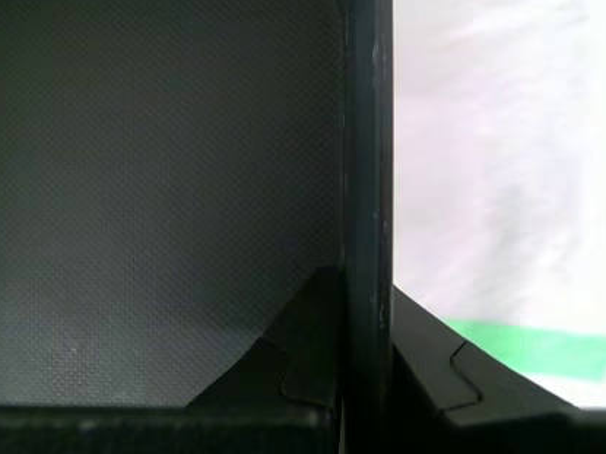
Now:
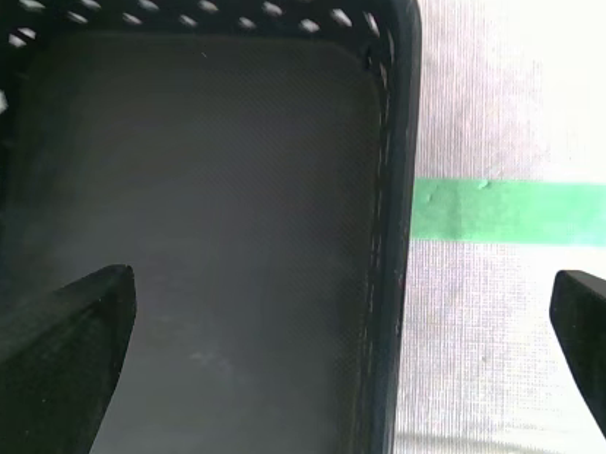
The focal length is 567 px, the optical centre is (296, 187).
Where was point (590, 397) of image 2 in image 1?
on the gripper
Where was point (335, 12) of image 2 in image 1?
moved
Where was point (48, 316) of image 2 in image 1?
on the gripper
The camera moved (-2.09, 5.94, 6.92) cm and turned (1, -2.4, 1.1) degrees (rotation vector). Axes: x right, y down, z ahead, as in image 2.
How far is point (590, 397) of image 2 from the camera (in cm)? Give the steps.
Match in image 1: it moves with the camera, so can't triangulate
Depth by eye ~ 9.5 cm
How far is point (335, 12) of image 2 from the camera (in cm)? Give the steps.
Match in image 1: it moved, so can't triangulate
Depth by eye ~ 15.7 cm
